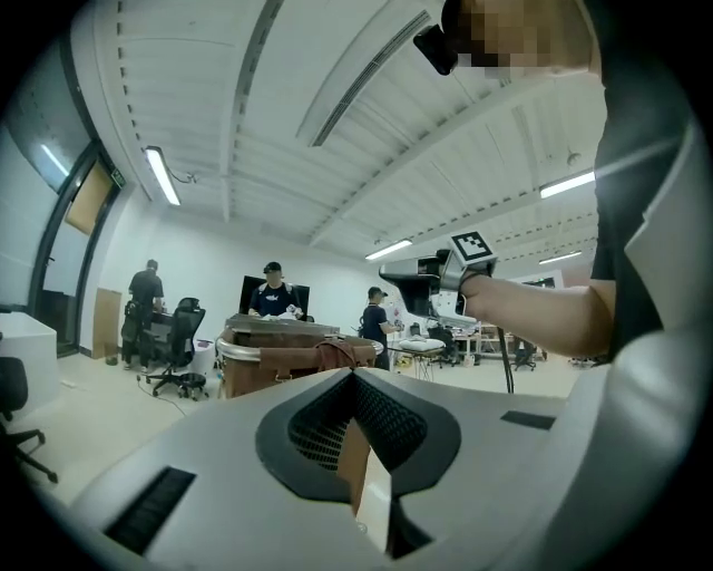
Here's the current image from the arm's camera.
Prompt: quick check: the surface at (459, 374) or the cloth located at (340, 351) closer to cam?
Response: The cloth located at (340, 351) is closer.

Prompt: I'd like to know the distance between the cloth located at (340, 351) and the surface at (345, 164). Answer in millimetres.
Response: About 2247 millimetres apart.

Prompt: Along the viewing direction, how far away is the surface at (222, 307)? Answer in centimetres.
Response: I'd estimate 256.8 centimetres.

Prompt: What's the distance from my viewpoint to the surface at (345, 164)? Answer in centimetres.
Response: Its depth is about 185.7 centimetres.

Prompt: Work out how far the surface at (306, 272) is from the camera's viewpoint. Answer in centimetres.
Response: Depth: 370.6 centimetres.

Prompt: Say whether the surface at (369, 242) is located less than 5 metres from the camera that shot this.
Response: yep

